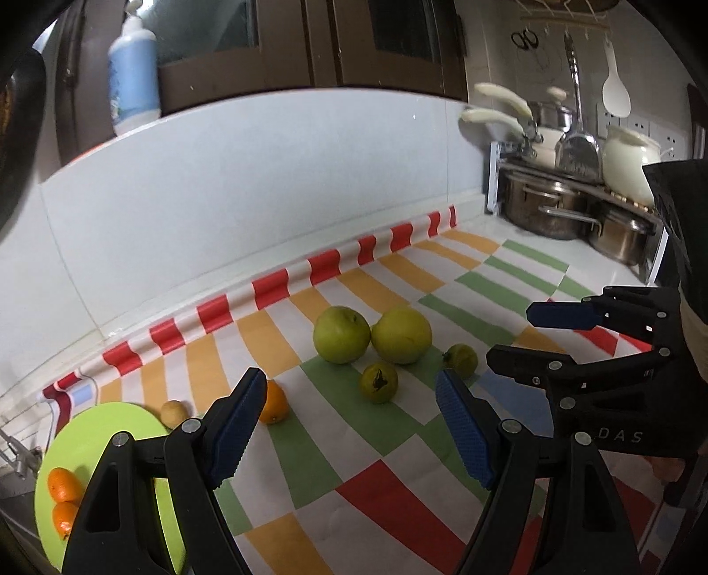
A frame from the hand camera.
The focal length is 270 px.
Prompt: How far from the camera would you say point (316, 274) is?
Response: 35.0 cm

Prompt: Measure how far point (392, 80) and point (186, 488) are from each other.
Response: 54.6 cm

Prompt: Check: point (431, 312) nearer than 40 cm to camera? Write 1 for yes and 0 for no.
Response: 1

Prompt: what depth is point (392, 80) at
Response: 35.7 cm

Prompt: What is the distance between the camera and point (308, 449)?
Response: 17.4 cm

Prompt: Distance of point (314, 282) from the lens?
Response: 35.2 cm

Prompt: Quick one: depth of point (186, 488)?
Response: 4.5 cm

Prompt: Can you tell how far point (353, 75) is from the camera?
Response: 32.1 cm

